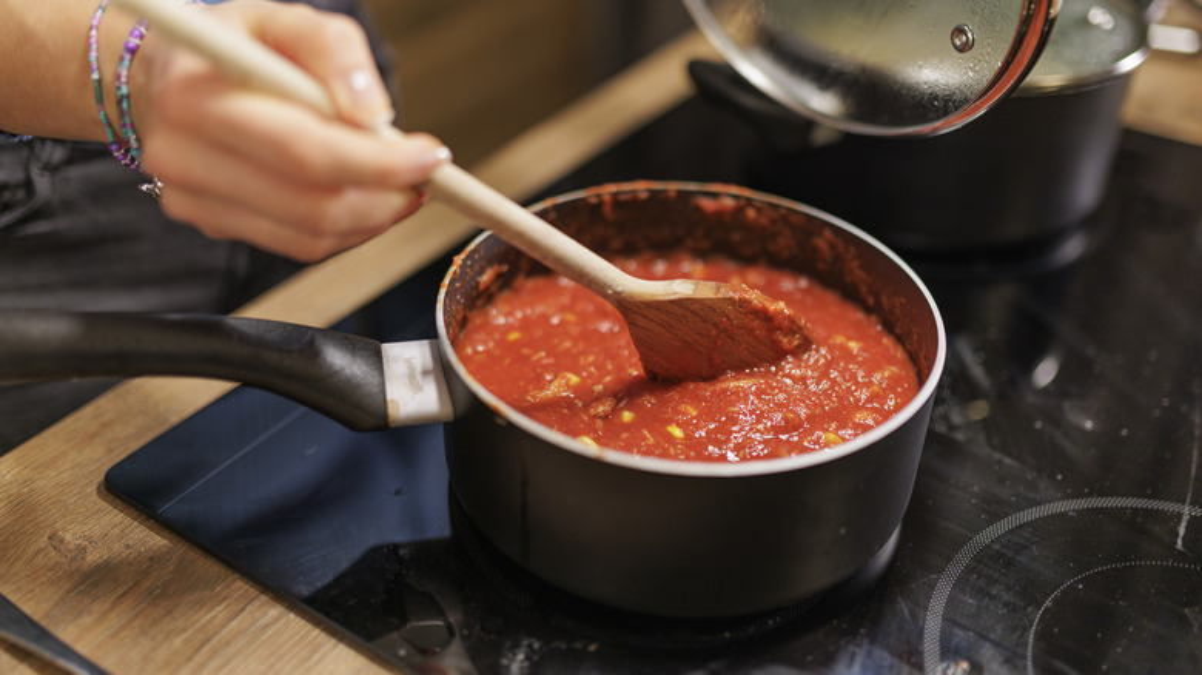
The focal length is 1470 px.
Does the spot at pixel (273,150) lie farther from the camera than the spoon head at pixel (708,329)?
No.

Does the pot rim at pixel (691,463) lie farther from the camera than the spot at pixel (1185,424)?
No.

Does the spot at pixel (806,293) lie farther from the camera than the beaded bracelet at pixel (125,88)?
Yes.

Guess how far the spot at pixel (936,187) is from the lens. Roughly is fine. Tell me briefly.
The distance between the lens and the spot at pixel (936,187) is 69 cm.

